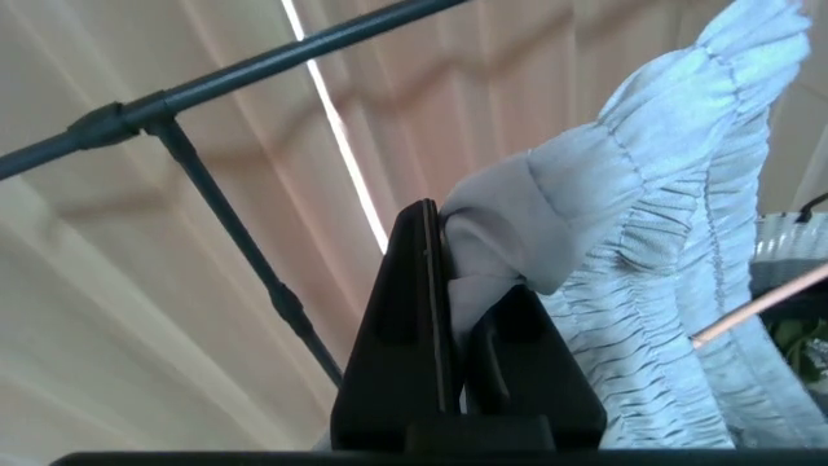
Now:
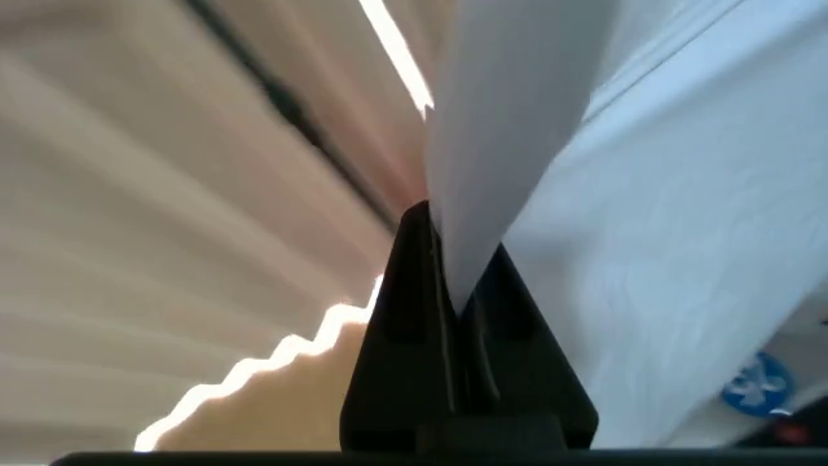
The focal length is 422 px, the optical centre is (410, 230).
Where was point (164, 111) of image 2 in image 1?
[179, 276]
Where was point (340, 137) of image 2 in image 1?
[324, 311]
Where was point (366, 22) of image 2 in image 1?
[364, 232]
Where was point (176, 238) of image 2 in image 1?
[148, 380]
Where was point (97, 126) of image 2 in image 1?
[119, 283]
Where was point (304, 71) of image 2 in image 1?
[305, 258]
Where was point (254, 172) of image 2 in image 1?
[239, 332]
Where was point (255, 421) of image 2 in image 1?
out of view
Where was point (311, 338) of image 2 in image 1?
out of view
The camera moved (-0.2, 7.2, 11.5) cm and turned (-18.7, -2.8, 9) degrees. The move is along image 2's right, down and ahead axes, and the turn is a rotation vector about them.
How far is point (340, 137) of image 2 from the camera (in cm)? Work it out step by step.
Match in image 1: (324, 311)
Lens distortion: small
With the camera's turn undone = (324, 311) rotated by (18.7, 2.8, -9) degrees = (349, 183)
Parallax in y = 183 - 137 = 46 px
Pixels from centre = 183 - 230 = -47 px
Depth = (focal length * move down - pixels from centre * move ahead) / parallax = (422 * 7.2 - (-47) * 11.5) / 46 = (3038.4 - (-540.5)) / 46 = 3578.9 / 46 = 77.8 cm
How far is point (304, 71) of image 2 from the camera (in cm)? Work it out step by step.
Match in image 1: (305, 258)
Lens distortion: small
With the camera's turn undone = (305, 258) rotated by (18.7, 2.8, -9) degrees = (319, 134)
Parallax in y = 134 - 71 = 63 px
Pixels from centre = 134 - 230 = -96 px
Depth = (focal length * move down - pixels from centre * move ahead) / parallax = (422 * 7.2 - (-96) * 11.5) / 63 = (3038.4 - (-1104)) / 63 = 4142.4 / 63 = 65.8 cm
